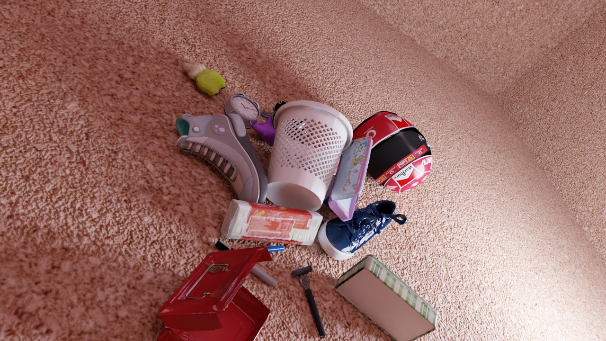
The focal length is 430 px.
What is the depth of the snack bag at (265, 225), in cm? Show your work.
Opposite edges: (224, 218), (319, 226)
Actual size ≈ 19.9 cm
Size in the image = √((319 − 224)² + (226 − 218)²) = 95 px
Distance from the camera = focal length × actual size ÷ size in the image = 430 × 19.9 ÷ 95 = 90.1 cm
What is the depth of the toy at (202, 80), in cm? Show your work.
Opposite edges: (185, 62), (217, 93)
Actual size ≈ 11.7 cm
Size in the image = √((217 − 185)² + (93 − 62)²) = 45 px
Distance from the camera = focal length × actual size ÷ size in the image = 430 × 11.7 ÷ 45 = 111.8 cm
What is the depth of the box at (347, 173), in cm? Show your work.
Opposite edges: (367, 136), (341, 220)
Actual size ≈ 21.2 cm
Size in the image = √((367 − 341)² + (220 − 136)²) = 88 px
Distance from the camera = focal length × actual size ÷ size in the image = 430 × 21.2 ÷ 88 = 103.6 cm
